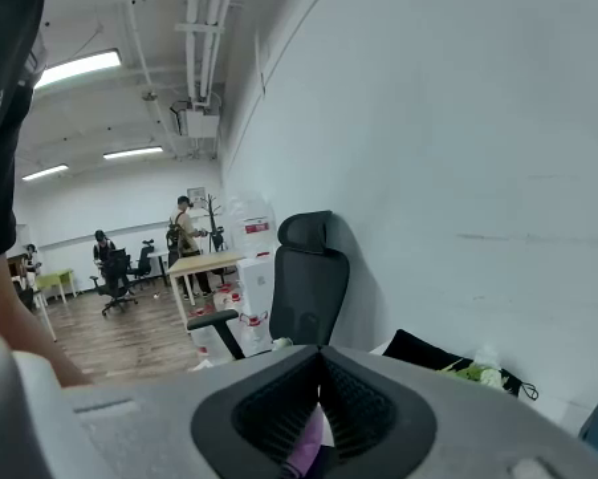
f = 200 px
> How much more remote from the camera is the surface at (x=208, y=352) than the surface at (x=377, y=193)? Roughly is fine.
The gap is 121 cm.
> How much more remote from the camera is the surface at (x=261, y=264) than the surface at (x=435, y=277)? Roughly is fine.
The gap is 106 cm.
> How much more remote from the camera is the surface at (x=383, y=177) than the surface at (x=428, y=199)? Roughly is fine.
The gap is 12 cm.
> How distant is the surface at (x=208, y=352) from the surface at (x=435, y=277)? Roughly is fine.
Somewhere around 213 cm.
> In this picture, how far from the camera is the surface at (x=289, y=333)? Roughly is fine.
Somewhere near 90 cm.
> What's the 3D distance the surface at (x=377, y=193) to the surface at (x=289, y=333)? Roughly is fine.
They're about 74 cm apart.
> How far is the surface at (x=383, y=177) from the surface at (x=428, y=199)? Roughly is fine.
16 cm
